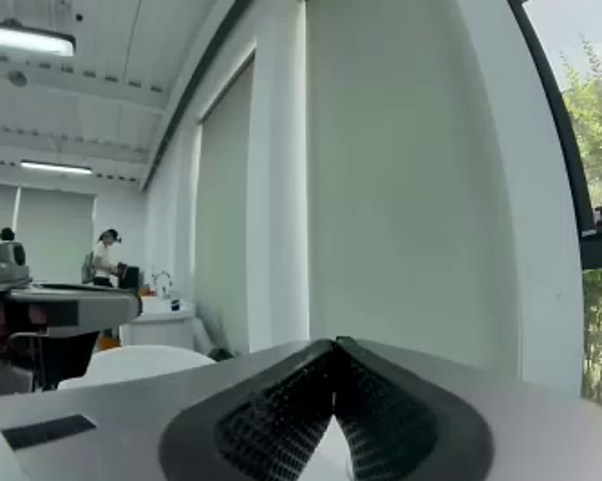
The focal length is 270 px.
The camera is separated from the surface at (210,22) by 146.4 centimetres.
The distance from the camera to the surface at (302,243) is 103.3 centimetres.
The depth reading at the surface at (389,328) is 74.0 centimetres.
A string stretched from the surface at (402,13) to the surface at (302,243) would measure 87.6 centimetres.
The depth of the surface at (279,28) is 102.0 centimetres.
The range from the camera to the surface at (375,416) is 7.9 centimetres.
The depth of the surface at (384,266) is 75.1 centimetres.
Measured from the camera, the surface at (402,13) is 64.6 centimetres away.
